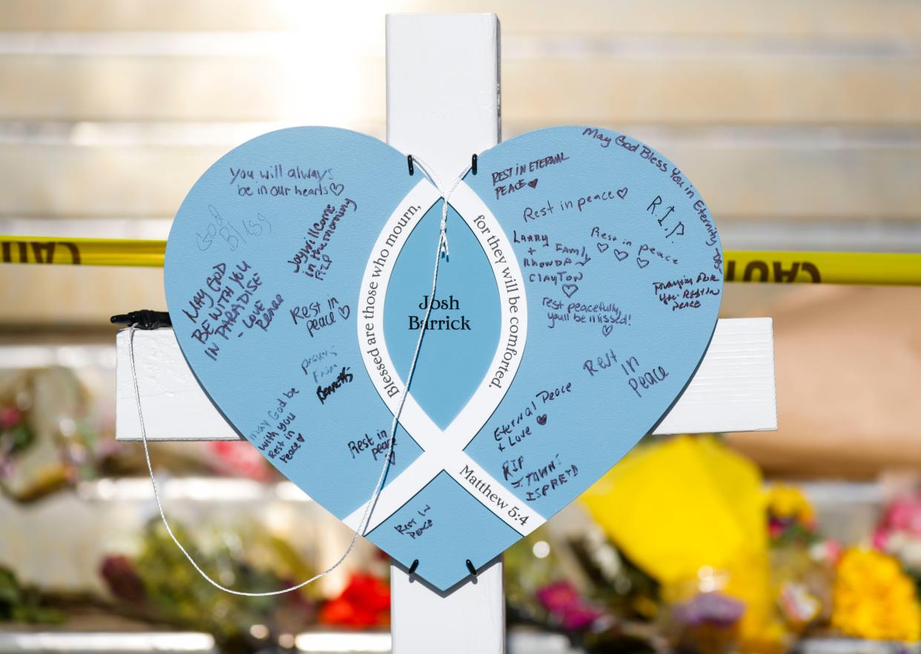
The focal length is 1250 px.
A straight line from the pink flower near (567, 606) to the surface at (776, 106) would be 0.6 m long.
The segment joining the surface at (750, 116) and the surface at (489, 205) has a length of 0.9 m.
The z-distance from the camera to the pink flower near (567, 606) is 1.2 m.
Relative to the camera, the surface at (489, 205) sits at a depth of 0.6 m.
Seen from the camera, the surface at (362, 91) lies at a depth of 1.4 m.
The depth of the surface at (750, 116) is 1.4 m.
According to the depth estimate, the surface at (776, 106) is 1.4 m from the camera.
